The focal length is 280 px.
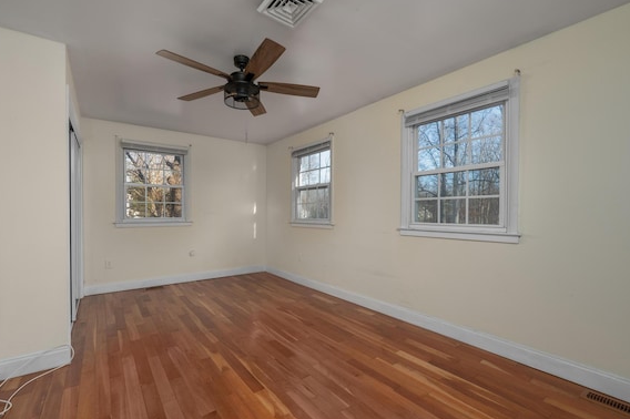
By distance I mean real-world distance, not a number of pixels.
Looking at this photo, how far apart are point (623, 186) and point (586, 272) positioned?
62 centimetres

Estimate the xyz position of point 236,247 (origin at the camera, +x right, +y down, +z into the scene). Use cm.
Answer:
(-150, 73, 531)

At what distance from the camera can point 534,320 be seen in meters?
2.30

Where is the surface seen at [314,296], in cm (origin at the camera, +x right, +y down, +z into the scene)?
(-2, 124, 402)

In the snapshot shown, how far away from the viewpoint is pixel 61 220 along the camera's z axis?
7.19ft

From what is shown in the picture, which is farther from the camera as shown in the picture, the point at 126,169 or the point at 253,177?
the point at 253,177

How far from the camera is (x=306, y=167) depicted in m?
4.78

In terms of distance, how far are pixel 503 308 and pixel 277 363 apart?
193 centimetres

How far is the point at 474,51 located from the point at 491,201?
1284 mm

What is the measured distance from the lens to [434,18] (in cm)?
203

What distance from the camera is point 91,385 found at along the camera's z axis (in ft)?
6.21

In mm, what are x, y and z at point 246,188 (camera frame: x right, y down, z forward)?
(-1343, -394, 5471)

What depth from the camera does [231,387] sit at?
6.24ft

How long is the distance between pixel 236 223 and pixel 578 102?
476 centimetres

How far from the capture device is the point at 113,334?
2688 millimetres

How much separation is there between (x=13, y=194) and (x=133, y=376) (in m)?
1.61

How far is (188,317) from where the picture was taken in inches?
123

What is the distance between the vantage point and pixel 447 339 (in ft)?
8.95

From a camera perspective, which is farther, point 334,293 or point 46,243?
point 334,293

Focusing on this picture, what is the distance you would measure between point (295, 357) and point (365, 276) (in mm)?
1579

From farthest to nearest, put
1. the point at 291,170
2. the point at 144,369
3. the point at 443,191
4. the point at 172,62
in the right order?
the point at 291,170
the point at 443,191
the point at 172,62
the point at 144,369

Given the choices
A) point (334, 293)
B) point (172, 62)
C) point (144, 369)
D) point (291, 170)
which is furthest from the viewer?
point (291, 170)

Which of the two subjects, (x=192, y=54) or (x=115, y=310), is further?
(x=115, y=310)
